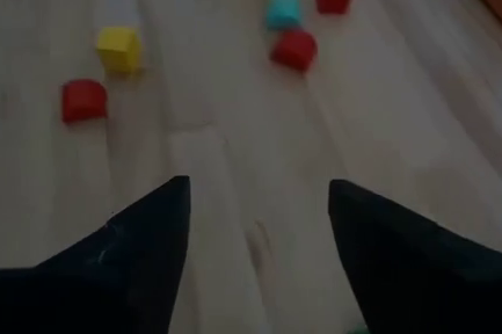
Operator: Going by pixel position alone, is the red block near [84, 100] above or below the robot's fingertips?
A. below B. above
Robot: B
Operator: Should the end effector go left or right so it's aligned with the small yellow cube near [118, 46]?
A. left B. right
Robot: A
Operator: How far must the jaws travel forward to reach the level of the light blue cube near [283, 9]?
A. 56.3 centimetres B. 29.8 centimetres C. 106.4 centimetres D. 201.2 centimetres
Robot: B
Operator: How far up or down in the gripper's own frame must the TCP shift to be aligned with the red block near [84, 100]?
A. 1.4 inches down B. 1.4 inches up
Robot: A
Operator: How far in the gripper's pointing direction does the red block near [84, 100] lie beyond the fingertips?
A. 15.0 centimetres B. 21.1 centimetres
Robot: B
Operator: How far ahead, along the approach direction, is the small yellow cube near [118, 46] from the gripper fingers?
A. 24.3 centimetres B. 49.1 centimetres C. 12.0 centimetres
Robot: A
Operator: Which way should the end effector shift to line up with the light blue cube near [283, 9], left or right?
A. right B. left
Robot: A
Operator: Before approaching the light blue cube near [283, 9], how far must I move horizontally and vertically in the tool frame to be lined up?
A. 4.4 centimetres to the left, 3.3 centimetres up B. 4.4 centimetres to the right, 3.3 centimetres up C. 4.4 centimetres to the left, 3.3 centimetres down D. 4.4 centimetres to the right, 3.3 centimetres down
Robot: B
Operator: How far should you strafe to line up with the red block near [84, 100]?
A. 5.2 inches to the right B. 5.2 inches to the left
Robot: B
